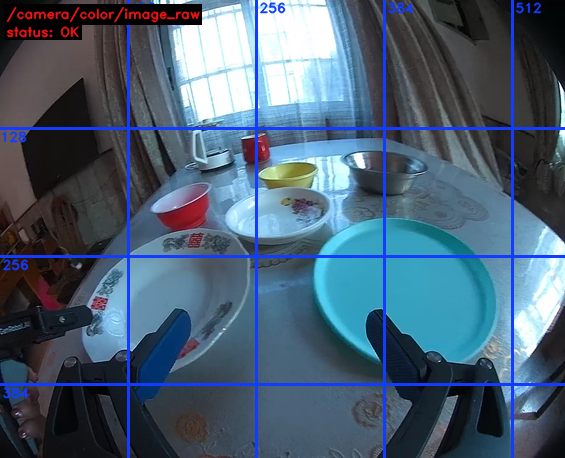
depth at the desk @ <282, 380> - 14 cm
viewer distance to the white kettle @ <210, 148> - 71 cm
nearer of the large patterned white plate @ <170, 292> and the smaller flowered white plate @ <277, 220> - The large patterned white plate
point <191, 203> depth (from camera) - 31 cm
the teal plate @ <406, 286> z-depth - 19 cm
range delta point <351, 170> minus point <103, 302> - 19 cm
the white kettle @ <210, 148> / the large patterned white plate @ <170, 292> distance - 64 cm
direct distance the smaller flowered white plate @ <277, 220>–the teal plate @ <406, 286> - 21 cm
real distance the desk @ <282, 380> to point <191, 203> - 28 cm
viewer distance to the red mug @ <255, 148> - 63 cm
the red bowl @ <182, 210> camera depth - 31 cm
